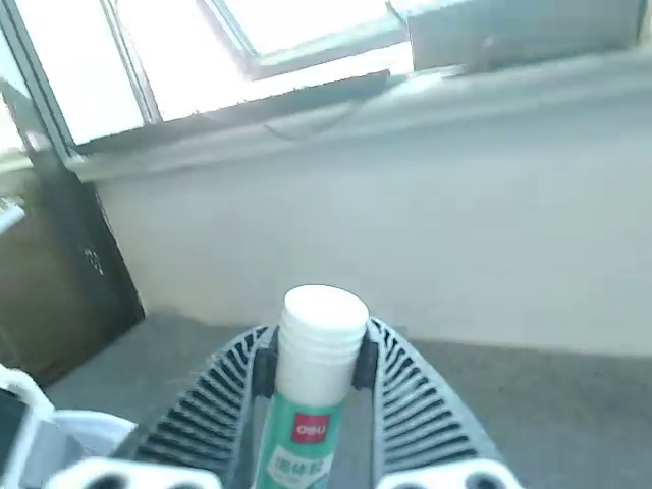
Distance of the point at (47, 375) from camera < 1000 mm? yep
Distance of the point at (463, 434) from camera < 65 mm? nope
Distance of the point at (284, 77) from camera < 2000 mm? yep
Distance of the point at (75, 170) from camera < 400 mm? nope
